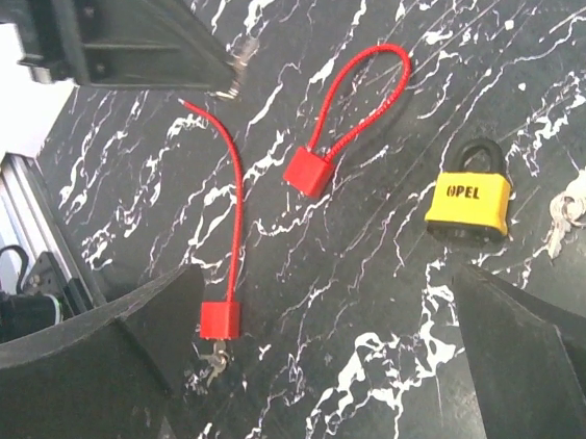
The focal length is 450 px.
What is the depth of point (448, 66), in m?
0.33
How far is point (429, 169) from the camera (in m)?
0.33
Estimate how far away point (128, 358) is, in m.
0.10
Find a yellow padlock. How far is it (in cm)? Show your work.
Position in the image: (466, 215)
Endpoints: (436, 186), (509, 192)
Apparent size = sqrt((509 - 436)^2 + (192 - 186)^2) = 73 px
Actual size ≈ 4.4 cm
Depth = focal length * actual size / apparent size = 450 * 4.4 / 73 = 27.1 cm
